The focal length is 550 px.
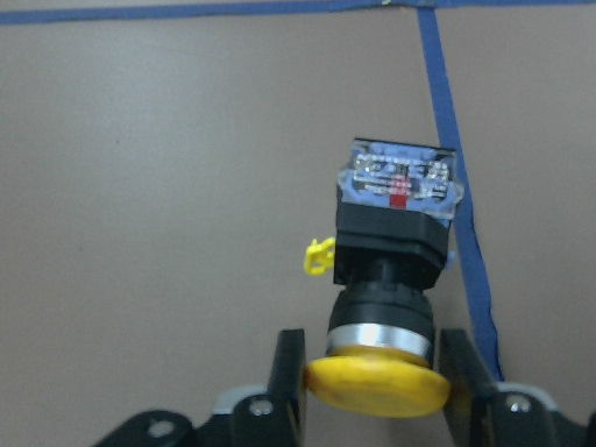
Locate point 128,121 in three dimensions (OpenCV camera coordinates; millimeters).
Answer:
(-74, -45, 245)

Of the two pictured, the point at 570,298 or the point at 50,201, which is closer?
the point at 570,298

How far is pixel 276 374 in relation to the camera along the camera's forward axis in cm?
12.9

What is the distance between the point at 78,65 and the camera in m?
0.26

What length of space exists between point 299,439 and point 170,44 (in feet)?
0.69

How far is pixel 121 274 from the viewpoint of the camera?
212 mm

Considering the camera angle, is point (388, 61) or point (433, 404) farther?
point (388, 61)

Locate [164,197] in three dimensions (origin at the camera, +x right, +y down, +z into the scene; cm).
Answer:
(-5.4, -1.1, 22.6)

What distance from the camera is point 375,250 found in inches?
6.07

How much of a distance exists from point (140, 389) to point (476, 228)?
0.459 feet

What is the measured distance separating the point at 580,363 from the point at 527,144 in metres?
0.10

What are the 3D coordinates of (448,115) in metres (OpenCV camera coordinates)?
(0.067, -0.048, 0.240)

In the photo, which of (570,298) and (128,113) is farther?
(128,113)

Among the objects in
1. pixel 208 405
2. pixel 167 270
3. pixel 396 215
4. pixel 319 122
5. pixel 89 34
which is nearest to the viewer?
pixel 396 215

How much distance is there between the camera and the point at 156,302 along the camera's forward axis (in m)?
0.21

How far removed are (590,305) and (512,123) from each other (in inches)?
3.36

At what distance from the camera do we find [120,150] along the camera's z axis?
0.24 m

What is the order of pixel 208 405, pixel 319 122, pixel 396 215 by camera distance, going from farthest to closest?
pixel 319 122
pixel 208 405
pixel 396 215

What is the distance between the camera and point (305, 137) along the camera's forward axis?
9.32 inches

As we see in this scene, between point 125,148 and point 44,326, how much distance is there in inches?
3.14

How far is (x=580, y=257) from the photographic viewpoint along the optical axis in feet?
0.68

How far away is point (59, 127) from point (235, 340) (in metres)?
0.13

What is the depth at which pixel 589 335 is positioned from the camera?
0.19 m
